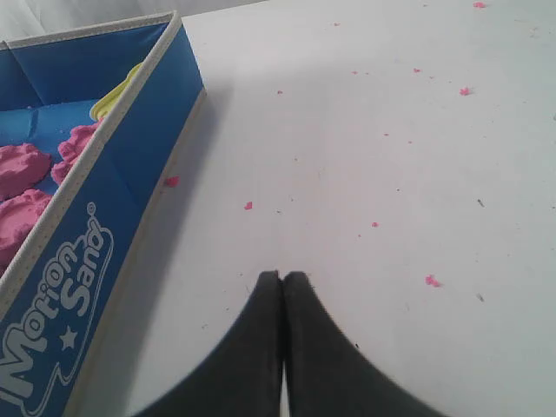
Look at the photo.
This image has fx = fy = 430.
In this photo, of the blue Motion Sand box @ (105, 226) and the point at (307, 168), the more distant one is the point at (307, 168).
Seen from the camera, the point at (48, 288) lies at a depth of 9.1 inches.
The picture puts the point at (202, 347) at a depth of 10.0 inches.
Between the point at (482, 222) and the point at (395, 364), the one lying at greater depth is the point at (482, 222).
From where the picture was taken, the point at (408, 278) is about 10.4 inches away.
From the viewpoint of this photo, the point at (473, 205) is 11.7 inches away.
